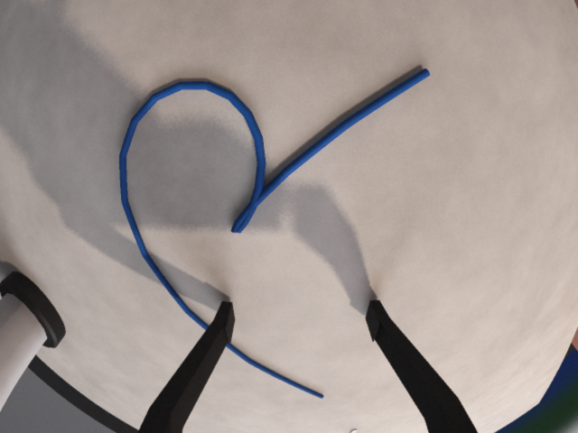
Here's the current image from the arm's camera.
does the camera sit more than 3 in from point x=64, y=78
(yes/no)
Yes.
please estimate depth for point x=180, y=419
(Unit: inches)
I'd say 3.4 in.
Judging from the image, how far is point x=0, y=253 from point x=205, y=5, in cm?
Best guess: 29.3 cm.
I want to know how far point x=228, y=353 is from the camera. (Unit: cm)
Around 17.5 cm.
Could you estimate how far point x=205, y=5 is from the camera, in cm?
8.8 cm.
